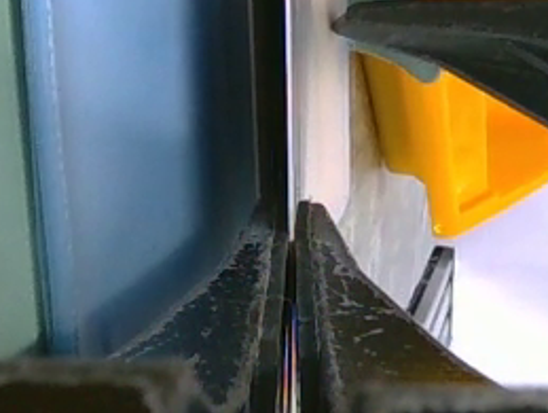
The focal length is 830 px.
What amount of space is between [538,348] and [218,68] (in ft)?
1.936

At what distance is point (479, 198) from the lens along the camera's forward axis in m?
0.332

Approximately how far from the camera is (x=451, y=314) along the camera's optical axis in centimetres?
67.3

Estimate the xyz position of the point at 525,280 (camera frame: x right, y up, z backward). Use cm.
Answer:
(20.0, -5.8, -65.7)

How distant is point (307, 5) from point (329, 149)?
0.040 meters

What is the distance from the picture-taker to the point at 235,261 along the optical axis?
119mm

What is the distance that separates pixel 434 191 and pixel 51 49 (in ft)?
0.785

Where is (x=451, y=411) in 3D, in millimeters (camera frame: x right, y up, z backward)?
(7, -8, -34)

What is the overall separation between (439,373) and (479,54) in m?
0.127

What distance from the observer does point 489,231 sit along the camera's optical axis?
2.150 ft

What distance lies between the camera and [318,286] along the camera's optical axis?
0.350 ft

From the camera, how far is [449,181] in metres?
0.308

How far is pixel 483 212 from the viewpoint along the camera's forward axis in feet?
1.101

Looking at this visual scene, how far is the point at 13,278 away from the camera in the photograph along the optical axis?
0.313 feet

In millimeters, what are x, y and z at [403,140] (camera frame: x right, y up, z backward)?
(50, 26, -320)

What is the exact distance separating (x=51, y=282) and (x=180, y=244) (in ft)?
0.116

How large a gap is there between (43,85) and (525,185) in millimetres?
277

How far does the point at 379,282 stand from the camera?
37.5cm
